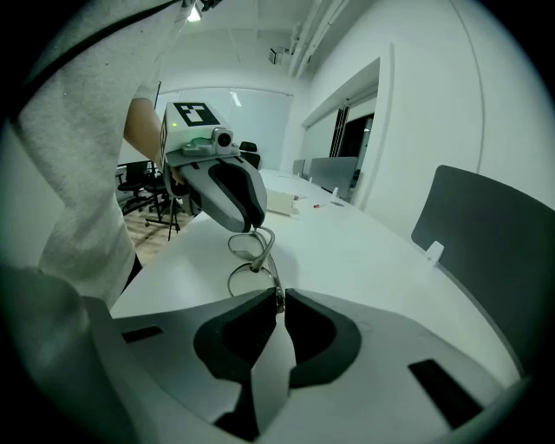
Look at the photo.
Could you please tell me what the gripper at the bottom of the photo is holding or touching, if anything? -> The gripper's jaws are closed on the end of a thin, grey, wire-like item with rounded loops.
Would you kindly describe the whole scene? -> This is a bright, white-walled room with a long white table that has dark grey divider panels along one side. Someone in a light, fuzzy top stands at the left near a second gripper, and dark office chairs can be seen behind them.
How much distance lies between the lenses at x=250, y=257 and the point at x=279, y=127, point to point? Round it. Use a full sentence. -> From the lenses at x=250, y=257 to the point at x=279, y=127 it is 295 cm.
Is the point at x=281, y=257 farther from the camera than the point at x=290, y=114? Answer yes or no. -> no
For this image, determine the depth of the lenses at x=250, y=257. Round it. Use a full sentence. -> The lenses at x=250, y=257 has a depth from the camera of 18 cm.
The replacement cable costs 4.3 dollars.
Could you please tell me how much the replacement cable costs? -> The replacement cable costs 4.3 dollars.
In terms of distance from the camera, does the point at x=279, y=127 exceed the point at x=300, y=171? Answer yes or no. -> yes
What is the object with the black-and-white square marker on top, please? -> Another hand-held gripper with a camera
